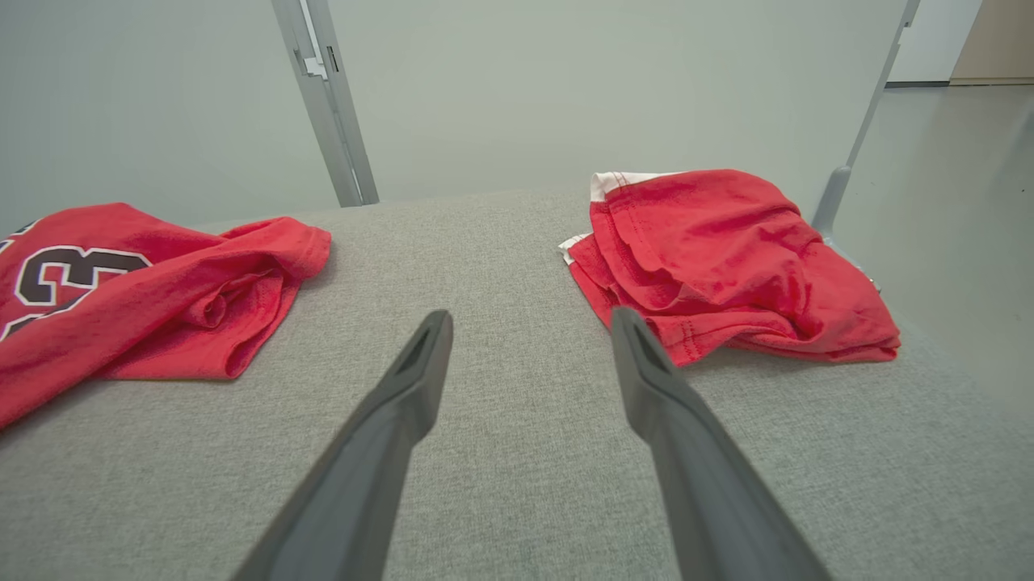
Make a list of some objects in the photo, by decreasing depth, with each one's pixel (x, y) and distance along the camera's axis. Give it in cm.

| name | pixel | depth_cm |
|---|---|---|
| red cloth | [710, 260] | 24.1 |
| red cloth | [117, 290] | 22.0 |

